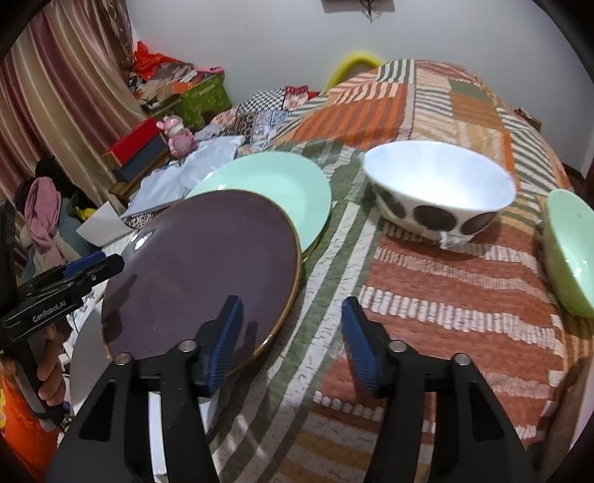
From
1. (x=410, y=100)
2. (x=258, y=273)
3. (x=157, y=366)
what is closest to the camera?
(x=157, y=366)

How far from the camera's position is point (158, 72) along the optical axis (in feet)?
3.94

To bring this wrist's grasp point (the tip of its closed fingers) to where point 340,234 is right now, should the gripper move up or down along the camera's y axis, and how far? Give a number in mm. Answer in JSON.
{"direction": "up", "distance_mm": 47}

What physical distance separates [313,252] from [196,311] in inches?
4.15

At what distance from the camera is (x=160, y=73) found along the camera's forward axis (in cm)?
120.9

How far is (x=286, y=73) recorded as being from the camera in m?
1.22

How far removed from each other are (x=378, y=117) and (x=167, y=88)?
1.38 meters

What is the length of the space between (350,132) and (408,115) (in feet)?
0.41

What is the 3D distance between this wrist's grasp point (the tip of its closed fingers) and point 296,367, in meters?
0.04

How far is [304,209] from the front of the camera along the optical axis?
0.733ft

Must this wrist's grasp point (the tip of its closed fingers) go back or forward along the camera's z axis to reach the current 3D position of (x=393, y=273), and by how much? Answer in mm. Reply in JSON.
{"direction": "forward", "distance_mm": 23}

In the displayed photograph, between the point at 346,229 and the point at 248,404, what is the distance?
0.522ft

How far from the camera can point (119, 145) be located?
70.2cm

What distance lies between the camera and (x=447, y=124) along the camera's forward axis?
28.3 centimetres

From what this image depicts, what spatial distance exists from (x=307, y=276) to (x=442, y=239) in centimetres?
10.2

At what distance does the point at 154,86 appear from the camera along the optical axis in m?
1.17

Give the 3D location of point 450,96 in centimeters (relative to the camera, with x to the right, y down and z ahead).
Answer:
(33.7, -31.5, 31.3)

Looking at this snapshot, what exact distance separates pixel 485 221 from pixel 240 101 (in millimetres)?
1846

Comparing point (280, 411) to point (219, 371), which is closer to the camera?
point (219, 371)

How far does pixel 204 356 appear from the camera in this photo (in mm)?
74

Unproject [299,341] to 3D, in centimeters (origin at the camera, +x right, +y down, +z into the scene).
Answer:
(0.6, 6.2, 14.2)

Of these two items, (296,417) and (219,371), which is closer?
(219,371)

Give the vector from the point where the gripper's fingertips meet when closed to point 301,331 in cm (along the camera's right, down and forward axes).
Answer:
(0.6, 2.0, 1.7)

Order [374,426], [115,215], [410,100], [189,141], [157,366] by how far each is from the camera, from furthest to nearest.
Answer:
[189,141] > [115,215] > [410,100] > [374,426] > [157,366]

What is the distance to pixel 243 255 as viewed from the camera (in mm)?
174

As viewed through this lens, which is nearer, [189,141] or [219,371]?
[219,371]

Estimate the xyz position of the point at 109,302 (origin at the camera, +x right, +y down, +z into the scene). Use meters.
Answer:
(-0.170, 0.052, 0.162)
